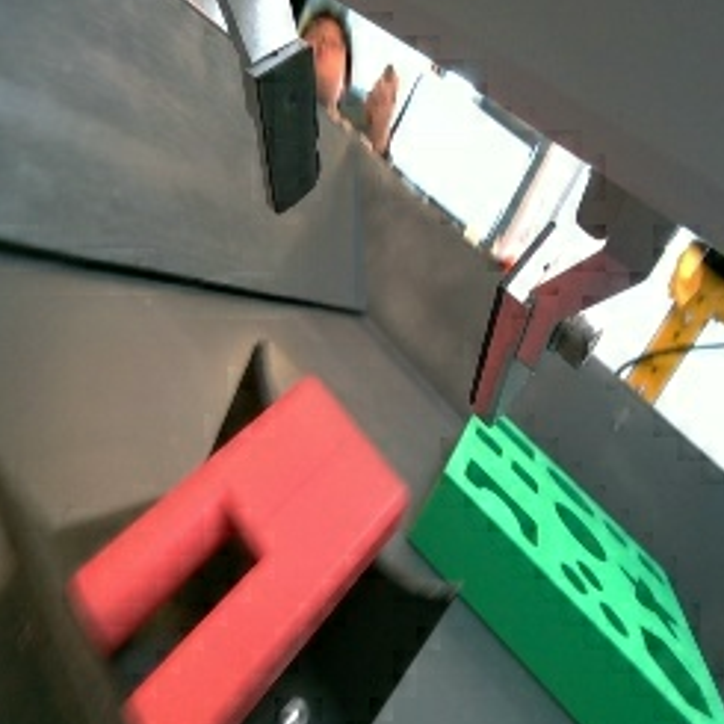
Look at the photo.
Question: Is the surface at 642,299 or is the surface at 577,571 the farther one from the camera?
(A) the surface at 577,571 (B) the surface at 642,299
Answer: (B) the surface at 642,299

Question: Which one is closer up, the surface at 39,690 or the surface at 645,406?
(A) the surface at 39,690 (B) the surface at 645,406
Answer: (A) the surface at 39,690

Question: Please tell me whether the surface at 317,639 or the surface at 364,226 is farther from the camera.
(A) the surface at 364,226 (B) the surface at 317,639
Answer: (A) the surface at 364,226

